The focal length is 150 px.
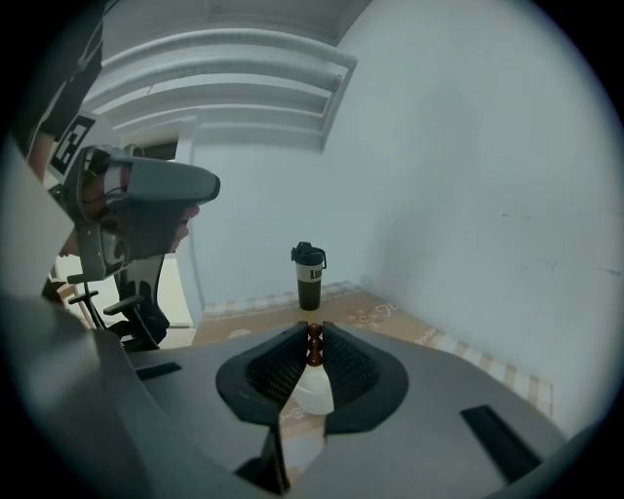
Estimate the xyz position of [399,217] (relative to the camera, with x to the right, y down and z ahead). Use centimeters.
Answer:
(29.9, -10.9, 46.5)

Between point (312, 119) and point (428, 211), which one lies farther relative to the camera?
point (312, 119)

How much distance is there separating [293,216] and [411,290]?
2.801ft

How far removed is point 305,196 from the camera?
40.92 inches

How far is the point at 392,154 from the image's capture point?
453mm

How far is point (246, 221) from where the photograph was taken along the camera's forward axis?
3.066 feet

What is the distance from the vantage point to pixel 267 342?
7.1 centimetres

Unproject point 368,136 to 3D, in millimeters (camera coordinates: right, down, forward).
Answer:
(250, -513, 553)

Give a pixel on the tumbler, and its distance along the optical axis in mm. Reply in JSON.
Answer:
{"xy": [308, 279], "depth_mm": 425}

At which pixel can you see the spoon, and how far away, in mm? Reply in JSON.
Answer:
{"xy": [315, 347], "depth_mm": 98}

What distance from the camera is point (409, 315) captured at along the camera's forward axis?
39.0 cm

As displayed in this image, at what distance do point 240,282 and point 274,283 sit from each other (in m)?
0.250

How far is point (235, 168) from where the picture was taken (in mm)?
851

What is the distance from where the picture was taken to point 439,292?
0.335m

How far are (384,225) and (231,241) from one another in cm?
91.9

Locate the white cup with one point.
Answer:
(315, 387)

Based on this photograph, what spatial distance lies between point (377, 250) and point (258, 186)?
0.844 m

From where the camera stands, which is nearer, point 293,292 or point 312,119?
point 293,292

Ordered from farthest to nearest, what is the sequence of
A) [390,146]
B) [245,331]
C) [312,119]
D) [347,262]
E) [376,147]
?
[312,119] > [347,262] > [376,147] > [390,146] > [245,331]

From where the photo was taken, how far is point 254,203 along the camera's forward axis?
93.4cm
